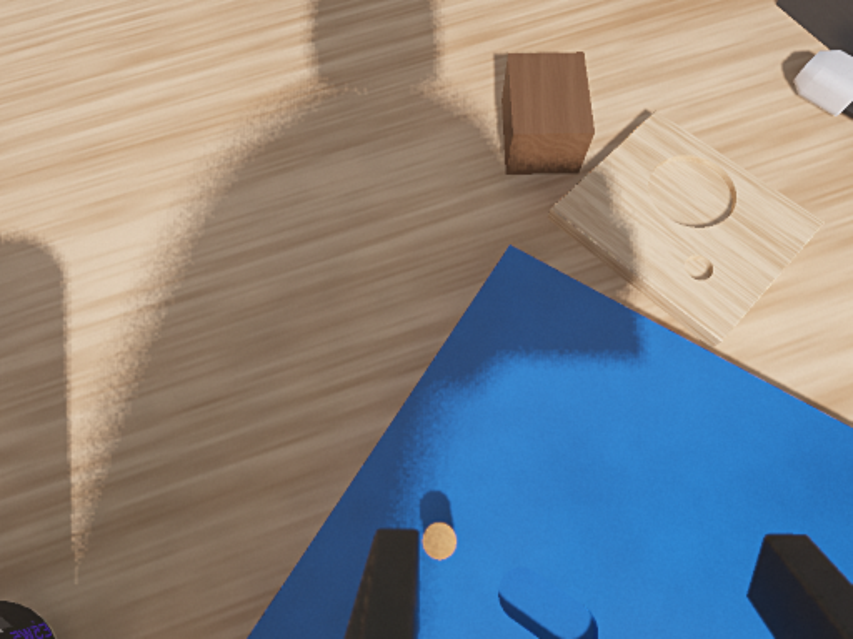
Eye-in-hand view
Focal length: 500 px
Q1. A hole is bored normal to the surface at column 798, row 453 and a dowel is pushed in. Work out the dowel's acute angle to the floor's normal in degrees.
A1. 0

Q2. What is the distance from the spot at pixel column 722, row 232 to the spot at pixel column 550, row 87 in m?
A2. 0.09

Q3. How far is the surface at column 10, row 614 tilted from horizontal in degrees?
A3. 90

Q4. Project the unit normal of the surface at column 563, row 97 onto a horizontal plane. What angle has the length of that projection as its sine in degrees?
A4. 0

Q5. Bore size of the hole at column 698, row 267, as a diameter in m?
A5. 0.01

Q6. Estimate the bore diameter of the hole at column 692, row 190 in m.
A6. 0.03

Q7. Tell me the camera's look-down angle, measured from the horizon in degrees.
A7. 69

